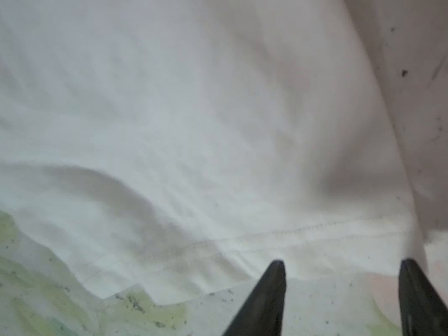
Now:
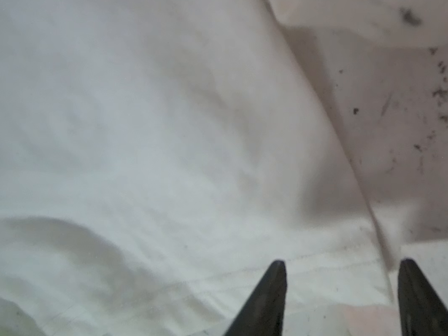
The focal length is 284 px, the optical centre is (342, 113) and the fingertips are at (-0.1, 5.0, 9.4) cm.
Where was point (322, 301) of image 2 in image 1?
[352, 268]
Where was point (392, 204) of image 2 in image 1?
[433, 175]
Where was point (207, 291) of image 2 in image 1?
[235, 250]
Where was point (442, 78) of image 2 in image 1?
out of view
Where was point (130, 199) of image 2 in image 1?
[167, 151]
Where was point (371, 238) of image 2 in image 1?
[408, 208]
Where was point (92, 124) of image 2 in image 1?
[137, 70]
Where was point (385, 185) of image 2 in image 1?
[428, 154]
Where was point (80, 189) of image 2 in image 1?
[115, 140]
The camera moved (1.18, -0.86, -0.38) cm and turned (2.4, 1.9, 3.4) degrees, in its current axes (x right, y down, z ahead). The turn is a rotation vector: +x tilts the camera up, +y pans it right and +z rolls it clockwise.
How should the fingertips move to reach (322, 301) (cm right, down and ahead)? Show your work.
In image 1: (352, 268)
Lens distortion: small
With the camera's turn undone = (352, 268) rotated by (-2.4, -1.9, -3.4) degrees = (352, 283)
Shift in x = 352 - 322 = 30 px
Pixels from centre = 352 - 342 = 10 px
Depth = (focal length * move right - pixels from centre * move ahead) / shift = (284 * 1.18 - 10 * (-0.38)) / 30 = (335.12 - (-3.8)) / 30 = 338.92 / 30 = 11.3 cm
Right of the camera ≈ -0.8 cm
Down from the camera ≈ 7.0 cm
Offset = (right, down, depth) - fingertips = (-0.8, 7.0, 11.3) - (-0.1, 5.0, 9.4) = (-0.7, 2.0, 1.9) cm
Would the fingertips close on that exact spot? no
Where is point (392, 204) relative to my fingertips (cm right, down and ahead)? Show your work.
In image 1: (433, 175)
Lens distortion: small
With the camera's turn undone = (433, 175) rotated by (-2.4, -1.9, -3.4) degrees = (427, 182)
Shift in x = 427 - 392 = 35 px
Pixels from centre = 427 - 342 = 85 px
Depth = (focal length * move right - pixels from centre * move ahead) / shift = (284 * 1.18 - 85 * (-0.38)) / 35 = (335.12 - (-32.3)) / 35 = 367.42 / 35 = 10.5 cm
Right of the camera ≈ 1.8 cm
Down from the camera ≈ 3.1 cm
Offset = (right, down, depth) - fingertips = (1.8, 3.1, 10.5) - (-0.1, 5.0, 9.4) = (1.9, -1.9, 1.1) cm
Would the fingertips close on that exact spot? no
